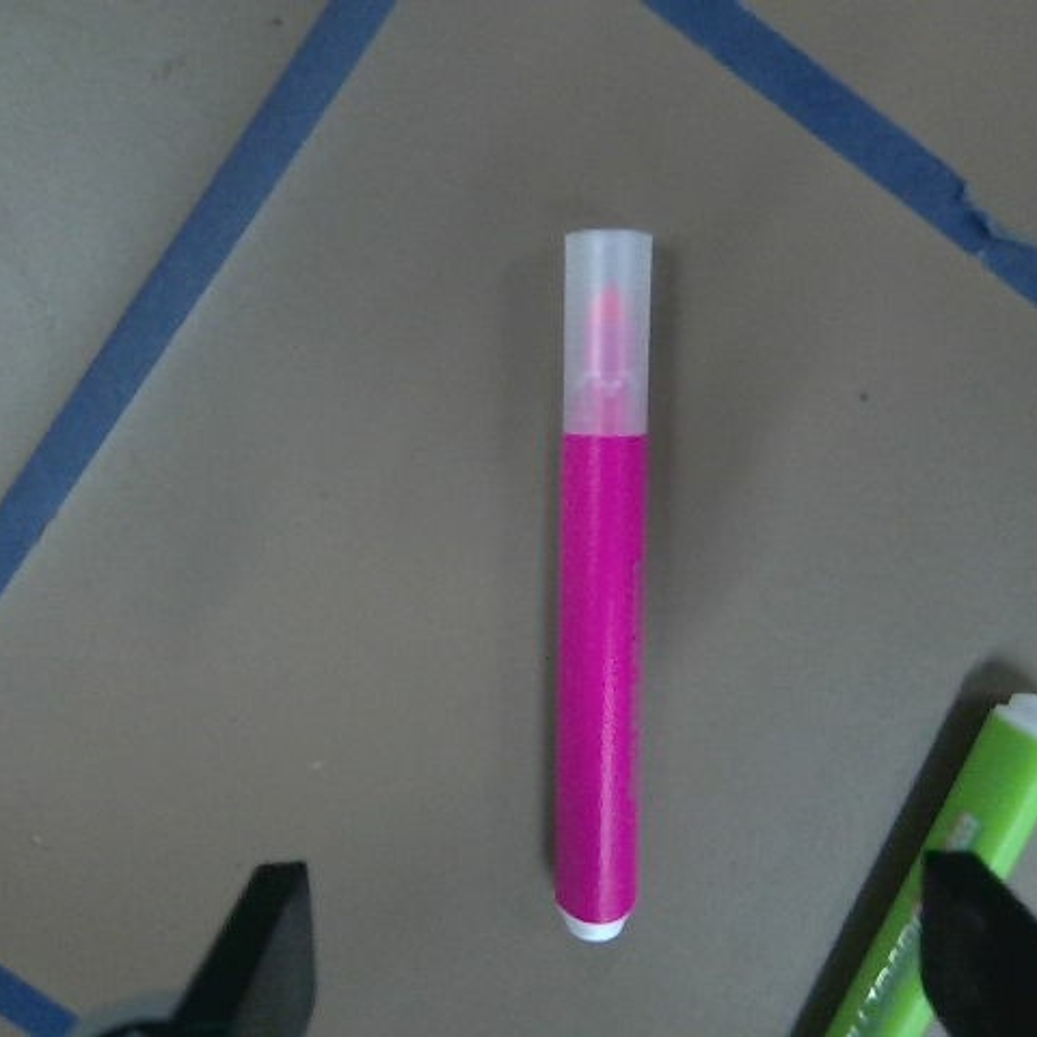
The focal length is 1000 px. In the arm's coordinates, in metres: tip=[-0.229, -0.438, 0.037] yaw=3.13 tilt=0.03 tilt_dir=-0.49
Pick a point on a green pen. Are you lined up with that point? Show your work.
Green pen: at (1003, 791)
Going straight down, the gripper lands at: (603, 808)
Offset right in the image ≈ 0.073 m
Offset up in the image ≈ 0.003 m
Image right, in the arm's axes = (cos(yaw), sin(yaw)) = (cos(3.13), sin(3.13)) = (-1.000, 0.012)
Image up, in the arm's axes = (-sin(yaw), cos(yaw)) = (-0.012, -1.000)
Move = offset right × image right + offset up × image up = 0.073 × (-1.000, 0.012) + 0.003 × (-0.012, -1.000) = (-0.073, -0.002) m
New position = tip + move = (-0.229, -0.438) + (-0.073, -0.002) = (-0.302, -0.440) m
Length of the move = √((-0.073)² + (-0.002)²) = 0.073 m
Lined up (within 0.02 m)? 0.073 ≥ 0.02, so no
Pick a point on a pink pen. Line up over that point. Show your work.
Pink pen: at (597, 672)
Going straight down, the gripper lands at: (603, 808)
Offset right in the image ≈ -0.001 m
Offset up in the image ≈ 0.026 m
Image right, in the arm's axes = (cos(yaw), sin(yaw)) = (cos(3.13), sin(3.13)) = (-1.000, 0.012)
Image up, in the arm's axes = (-sin(yaw), cos(yaw)) = (-0.012, -1.000)
Move = offset right × image right + offset up × image up = -0.001 × (-1.000, 0.012) + 0.026 × (-0.012, -1.000) = (0.001, -0.026) m
New position = tip + move = (-0.229, -0.438) + (0.001, -0.026) = (-0.228, -0.464) m
Length of the move = √(0.001² + (-0.026)²) = 0.026 m
Already lined up (within 0.02 m)? 0.026 ≥ 0.02, so no
